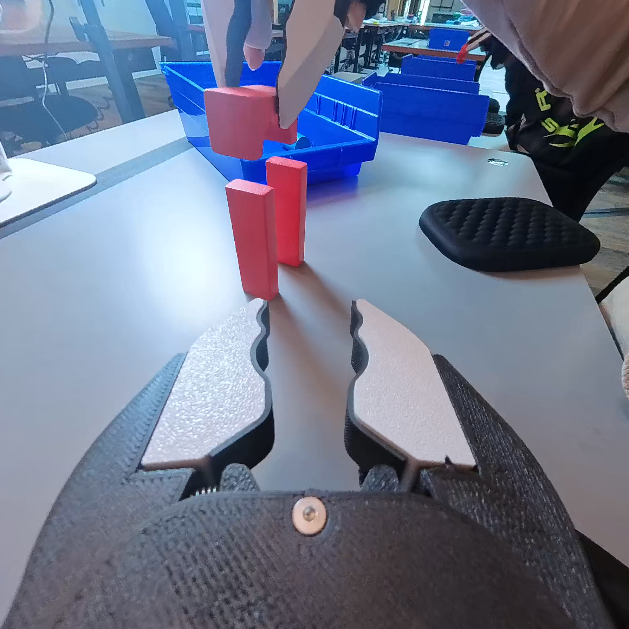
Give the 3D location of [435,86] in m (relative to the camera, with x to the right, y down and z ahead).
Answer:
(0.322, -0.609, 0.785)

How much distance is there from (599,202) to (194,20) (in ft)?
19.843

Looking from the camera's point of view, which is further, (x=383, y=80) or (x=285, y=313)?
(x=383, y=80)

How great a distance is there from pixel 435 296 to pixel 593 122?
83.3 centimetres

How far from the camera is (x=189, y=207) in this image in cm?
34.9

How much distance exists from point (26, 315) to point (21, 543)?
164 mm

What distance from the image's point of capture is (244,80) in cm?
51.9

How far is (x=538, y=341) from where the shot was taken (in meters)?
0.229

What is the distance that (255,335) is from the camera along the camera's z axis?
0.331 ft

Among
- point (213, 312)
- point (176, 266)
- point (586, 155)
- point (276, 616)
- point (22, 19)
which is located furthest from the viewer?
point (586, 155)

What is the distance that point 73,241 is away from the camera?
0.284 m

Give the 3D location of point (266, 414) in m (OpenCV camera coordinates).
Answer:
(-0.012, 0.026, 0.071)

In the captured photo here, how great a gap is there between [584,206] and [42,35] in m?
2.353

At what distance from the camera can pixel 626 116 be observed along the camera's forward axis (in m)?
0.267

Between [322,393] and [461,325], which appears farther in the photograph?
[461,325]

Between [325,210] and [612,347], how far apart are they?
30.6cm

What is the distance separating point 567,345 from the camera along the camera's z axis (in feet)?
0.750

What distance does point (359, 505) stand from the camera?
0.050 meters

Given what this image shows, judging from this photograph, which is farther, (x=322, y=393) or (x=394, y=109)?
(x=394, y=109)

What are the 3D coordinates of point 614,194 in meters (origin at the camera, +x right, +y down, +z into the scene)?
(2.536, -1.010, 2.475)

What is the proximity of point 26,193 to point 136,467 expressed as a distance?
0.450 metres

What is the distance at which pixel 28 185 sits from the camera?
1.156 feet

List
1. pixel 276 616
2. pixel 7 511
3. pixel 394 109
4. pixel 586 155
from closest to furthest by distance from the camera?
pixel 276 616, pixel 7 511, pixel 394 109, pixel 586 155
